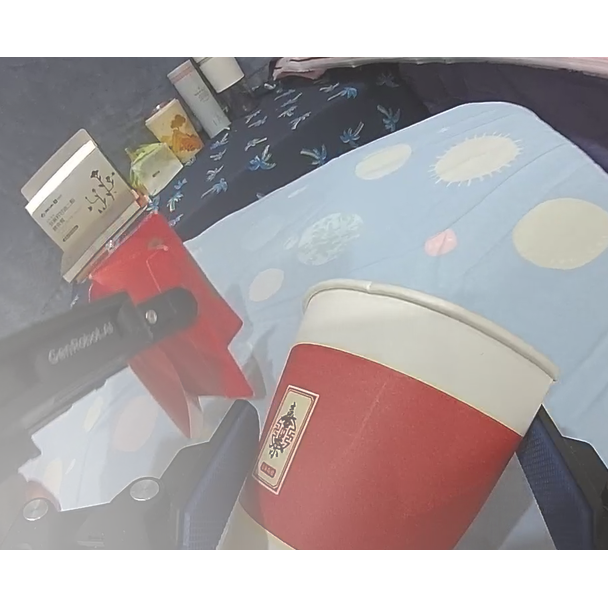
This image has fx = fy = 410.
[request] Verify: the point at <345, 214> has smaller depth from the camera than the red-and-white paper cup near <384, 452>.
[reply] no
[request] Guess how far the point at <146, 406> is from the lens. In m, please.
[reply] 0.283
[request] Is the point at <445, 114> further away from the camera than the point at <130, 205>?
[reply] no
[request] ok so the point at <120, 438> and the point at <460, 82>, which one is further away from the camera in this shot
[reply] point at <460, 82>
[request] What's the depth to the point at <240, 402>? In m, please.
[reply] 0.113
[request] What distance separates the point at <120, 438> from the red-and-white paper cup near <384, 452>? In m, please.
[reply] 0.257
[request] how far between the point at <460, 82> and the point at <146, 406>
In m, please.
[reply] 0.638
